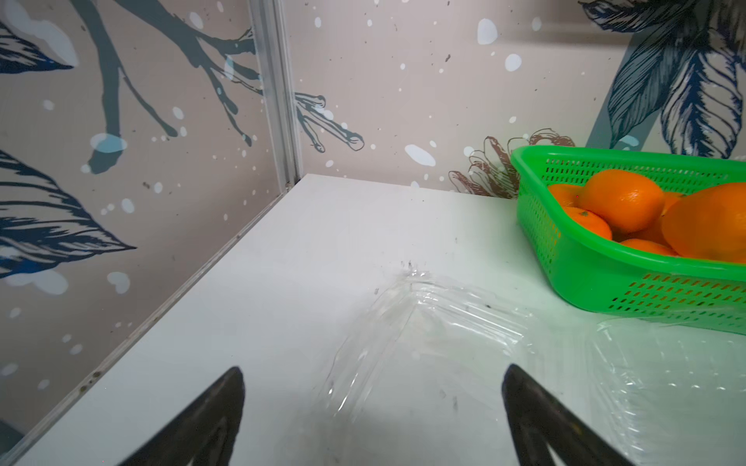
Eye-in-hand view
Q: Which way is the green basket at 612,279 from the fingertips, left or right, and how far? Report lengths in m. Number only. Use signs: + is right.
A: 0.221
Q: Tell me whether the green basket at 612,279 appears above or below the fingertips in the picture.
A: above
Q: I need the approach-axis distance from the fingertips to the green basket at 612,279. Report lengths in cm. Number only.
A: 13.1
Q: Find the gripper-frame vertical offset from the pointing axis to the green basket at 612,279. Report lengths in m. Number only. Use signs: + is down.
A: 0.059
